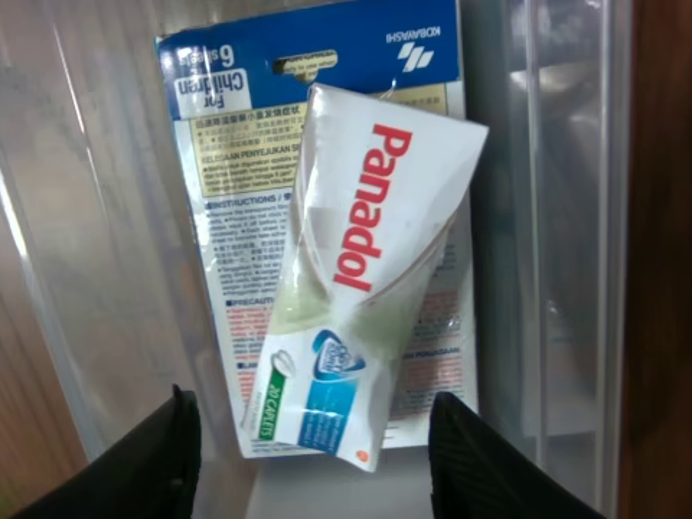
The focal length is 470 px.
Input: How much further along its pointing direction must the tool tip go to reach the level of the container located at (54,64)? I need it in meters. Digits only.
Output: 0.135
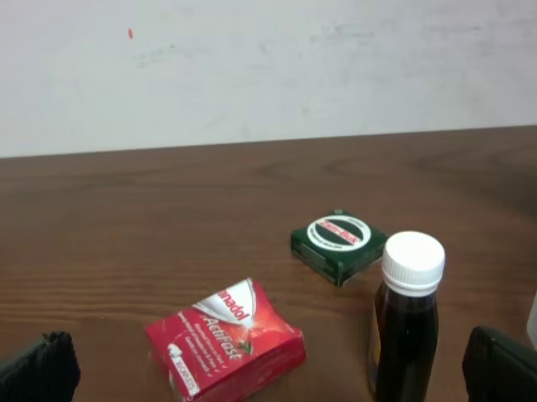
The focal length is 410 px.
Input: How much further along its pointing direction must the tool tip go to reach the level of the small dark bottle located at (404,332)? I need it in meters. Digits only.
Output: 0.095
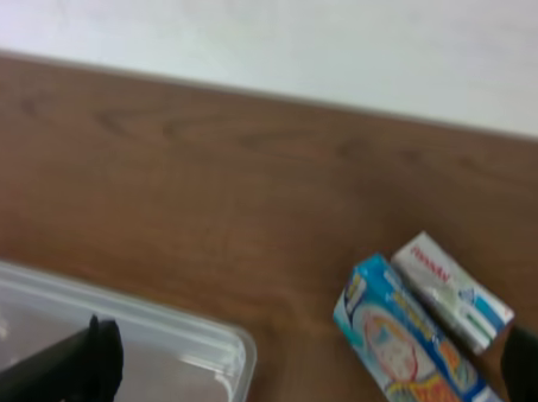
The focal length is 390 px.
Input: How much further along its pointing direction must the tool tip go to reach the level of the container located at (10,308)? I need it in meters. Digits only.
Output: 0.218
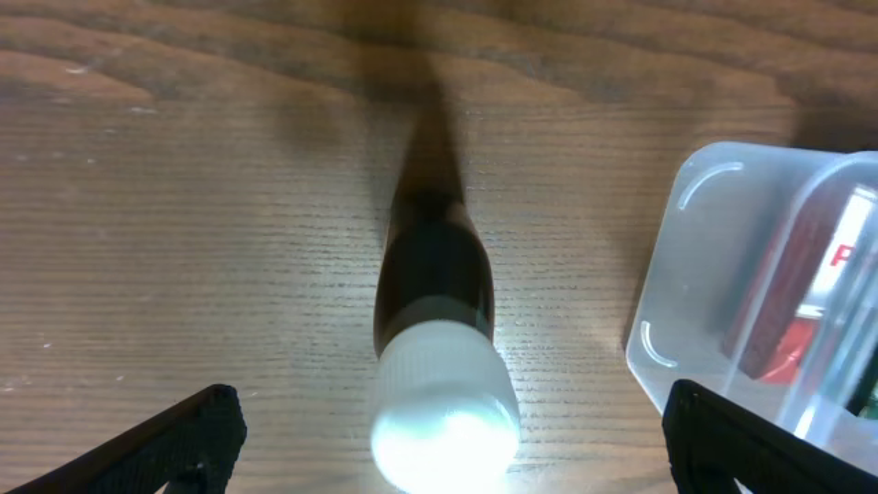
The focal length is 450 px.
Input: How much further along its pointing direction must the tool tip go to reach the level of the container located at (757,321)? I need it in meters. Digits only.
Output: 0.084
